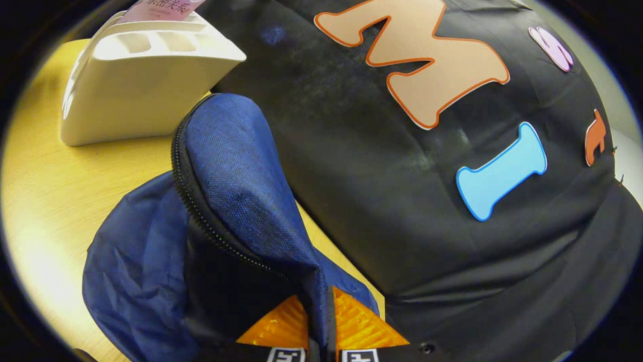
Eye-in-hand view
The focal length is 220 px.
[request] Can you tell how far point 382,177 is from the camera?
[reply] 46 cm or so.
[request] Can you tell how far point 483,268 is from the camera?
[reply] 45 cm or so.
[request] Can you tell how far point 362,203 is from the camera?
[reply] 49 cm or so.
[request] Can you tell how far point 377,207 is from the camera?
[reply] 48 cm or so.
